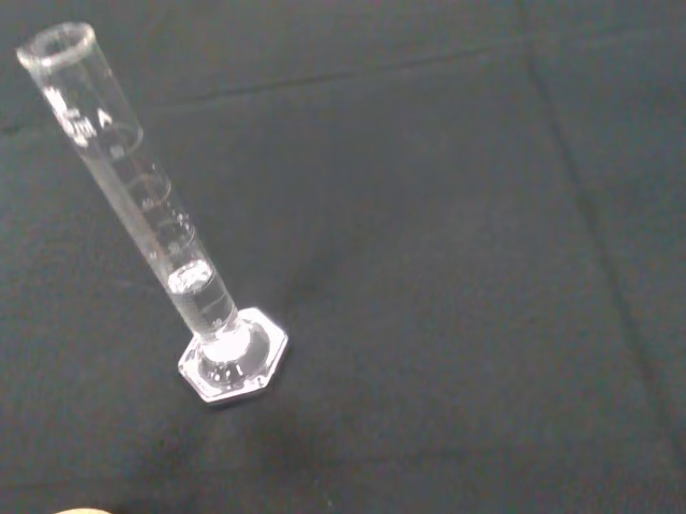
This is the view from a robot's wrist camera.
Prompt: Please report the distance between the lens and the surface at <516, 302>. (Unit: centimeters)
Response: ~35.9 centimetres

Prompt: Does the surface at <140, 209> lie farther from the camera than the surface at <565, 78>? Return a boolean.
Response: false

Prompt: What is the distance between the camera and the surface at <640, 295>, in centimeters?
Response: ~34.7 centimetres

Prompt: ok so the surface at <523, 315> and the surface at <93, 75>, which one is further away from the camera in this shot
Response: the surface at <523, 315>

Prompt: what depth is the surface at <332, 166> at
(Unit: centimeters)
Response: ~47.2 centimetres

